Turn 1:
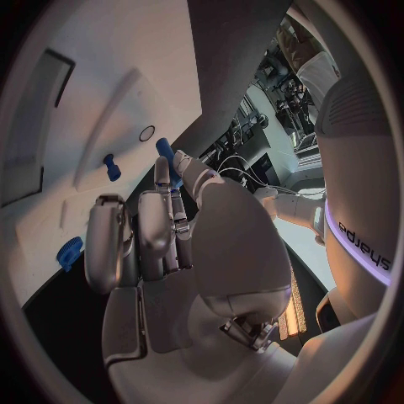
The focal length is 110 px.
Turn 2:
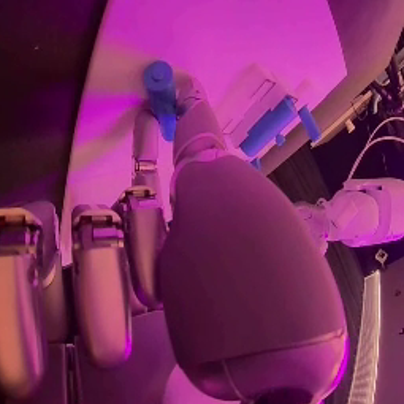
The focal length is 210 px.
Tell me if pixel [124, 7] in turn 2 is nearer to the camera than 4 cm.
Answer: Nope
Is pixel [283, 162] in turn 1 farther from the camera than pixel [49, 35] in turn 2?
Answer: Yep
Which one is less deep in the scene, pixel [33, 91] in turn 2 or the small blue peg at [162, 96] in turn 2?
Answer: pixel [33, 91] in turn 2
